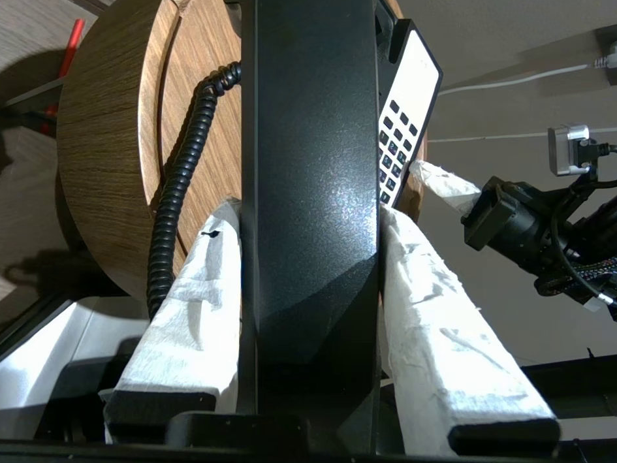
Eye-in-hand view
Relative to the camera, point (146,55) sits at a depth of 25.4cm.
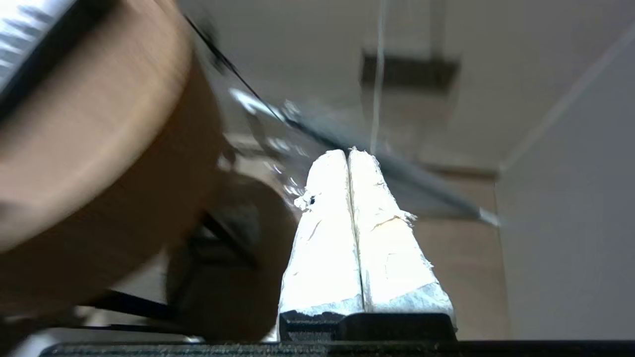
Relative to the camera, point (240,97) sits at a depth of 72.8cm.
